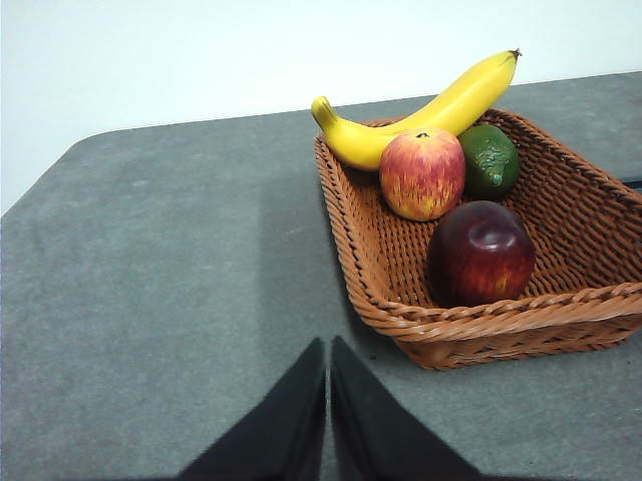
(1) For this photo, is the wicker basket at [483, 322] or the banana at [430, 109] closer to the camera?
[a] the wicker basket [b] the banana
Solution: a
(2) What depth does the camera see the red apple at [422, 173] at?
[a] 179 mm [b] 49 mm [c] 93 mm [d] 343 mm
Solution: d
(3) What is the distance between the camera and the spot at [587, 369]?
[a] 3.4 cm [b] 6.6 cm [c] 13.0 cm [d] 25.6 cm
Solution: d
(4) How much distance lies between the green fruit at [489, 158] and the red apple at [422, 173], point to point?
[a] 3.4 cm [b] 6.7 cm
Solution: b
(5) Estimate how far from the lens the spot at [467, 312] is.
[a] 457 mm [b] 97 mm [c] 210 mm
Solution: c
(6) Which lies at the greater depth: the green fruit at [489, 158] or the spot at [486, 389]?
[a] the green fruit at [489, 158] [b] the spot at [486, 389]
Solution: a
